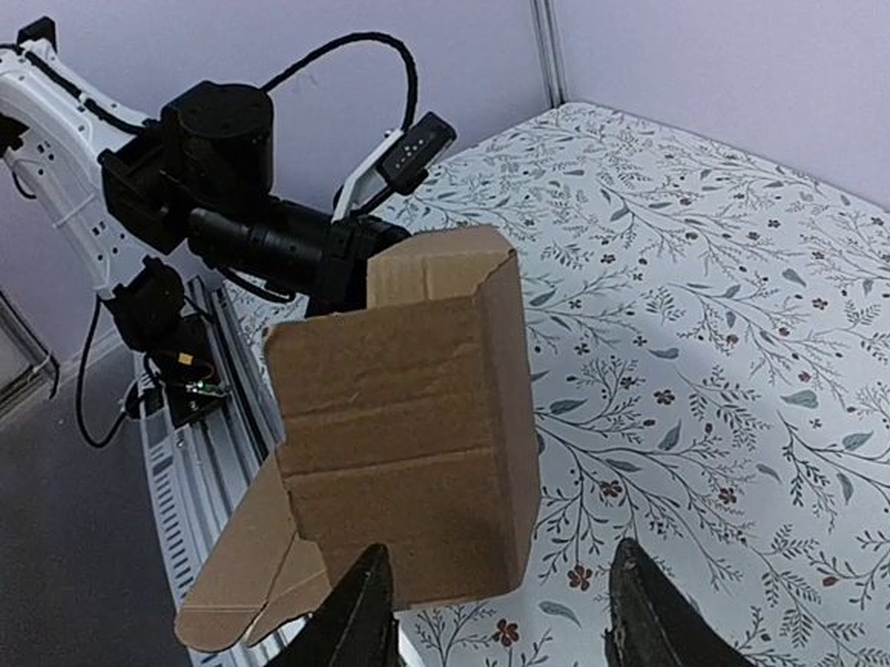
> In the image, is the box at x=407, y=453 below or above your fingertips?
Above.
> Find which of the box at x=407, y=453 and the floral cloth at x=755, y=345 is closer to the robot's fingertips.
The box.
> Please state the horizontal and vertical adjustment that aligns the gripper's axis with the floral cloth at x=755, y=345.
Right by 24.1 cm; down by 13.8 cm.
